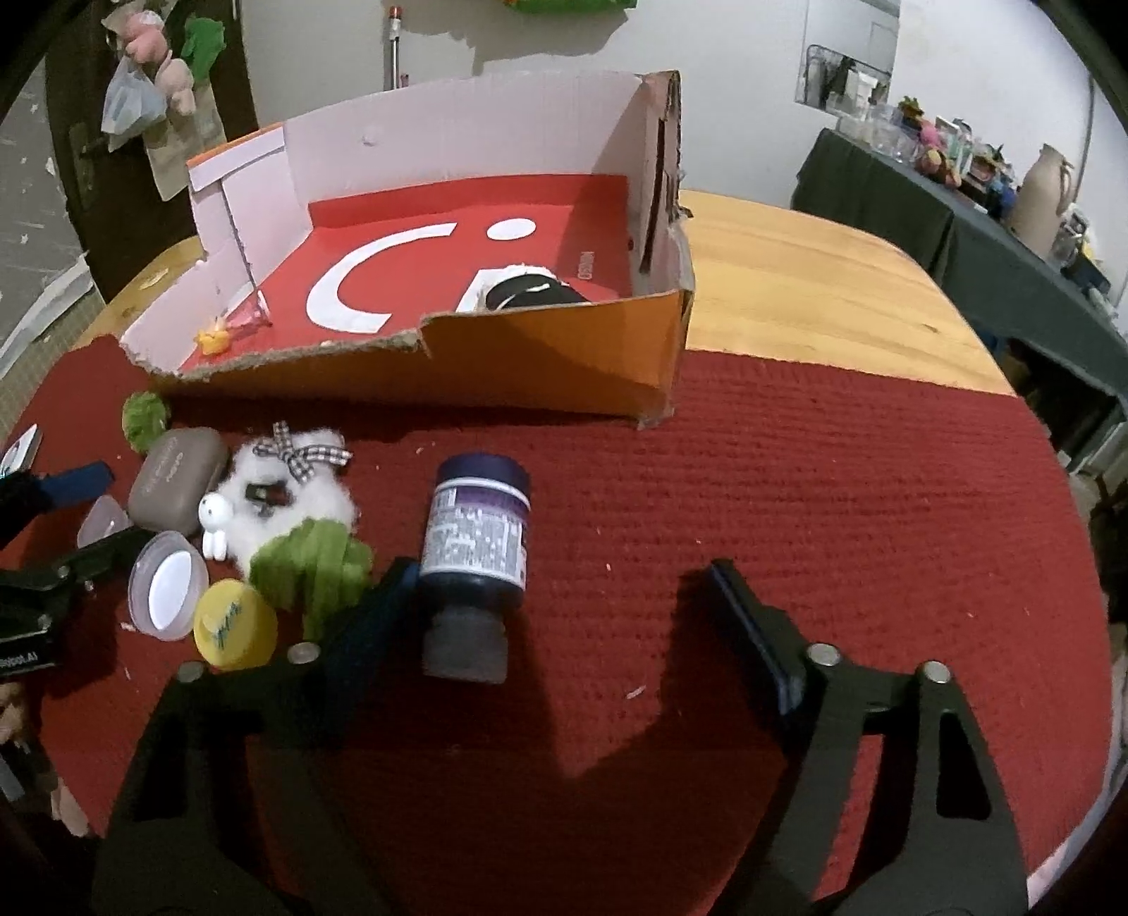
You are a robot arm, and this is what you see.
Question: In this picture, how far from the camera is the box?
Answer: Estimated at 281 millimeters.

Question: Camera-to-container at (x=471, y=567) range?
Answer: The container at (x=471, y=567) sits about 98 millimeters away.

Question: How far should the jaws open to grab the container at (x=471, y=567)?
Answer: Around 26 millimeters, I'd say.

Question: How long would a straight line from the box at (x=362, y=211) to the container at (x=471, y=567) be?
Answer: 314 millimeters or so.

